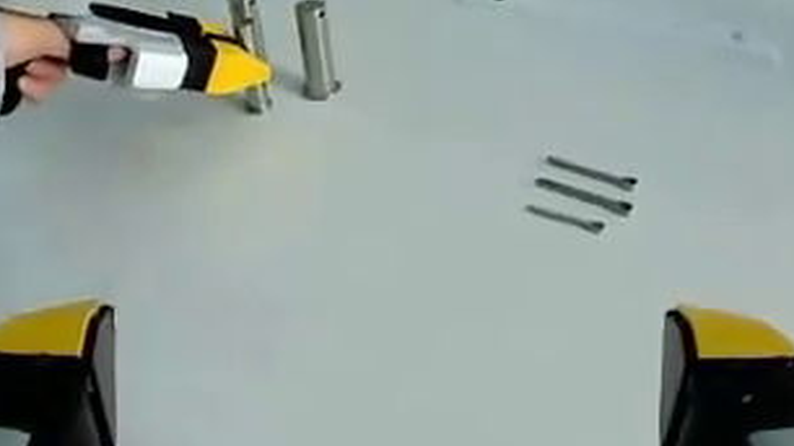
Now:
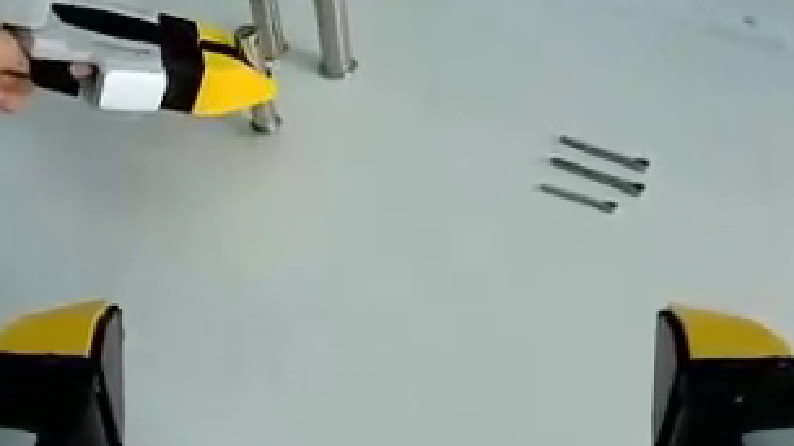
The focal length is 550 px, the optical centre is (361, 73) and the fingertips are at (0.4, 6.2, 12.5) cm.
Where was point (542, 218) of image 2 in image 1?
[529, 236]
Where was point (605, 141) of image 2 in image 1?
[592, 161]
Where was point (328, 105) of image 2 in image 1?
[312, 123]
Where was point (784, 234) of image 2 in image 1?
[775, 248]
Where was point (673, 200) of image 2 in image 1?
[661, 217]
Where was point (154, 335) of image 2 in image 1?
[147, 339]
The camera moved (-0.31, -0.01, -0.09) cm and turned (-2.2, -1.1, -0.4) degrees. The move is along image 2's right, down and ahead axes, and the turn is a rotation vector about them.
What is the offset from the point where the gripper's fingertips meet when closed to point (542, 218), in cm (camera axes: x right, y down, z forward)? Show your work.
Same point in image 1: (529, 236)
Lens distortion: small
Without the rotation = (529, 236) rotated by (2.2, 1.1, 0.4) degrees = (538, 215)
Disparity in x = 538 - 542 = -4 px, too small to triangulate
Depth ≈ 24.4 cm
Right of the camera ≈ 8.5 cm
Down from the camera ≈ 6.9 cm
Offset = (right, down, depth) - fingertips = (8.5, 6.9, 24.4) - (0.4, 6.2, 12.5) = (8.1, 0.7, 11.9) cm
Between the fingers? no
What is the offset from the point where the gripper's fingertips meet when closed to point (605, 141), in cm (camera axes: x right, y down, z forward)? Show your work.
Same point in image 1: (592, 161)
Lens distortion: too large to triangulate
Depth ≈ 28.6 cm
Right of the camera ≈ 13.7 cm
Down from the camera ≈ 3.8 cm
Offset = (right, down, depth) - fingertips = (13.7, 3.8, 28.6) - (0.4, 6.2, 12.5) = (13.3, -2.4, 16.1) cm
Between the fingers? no
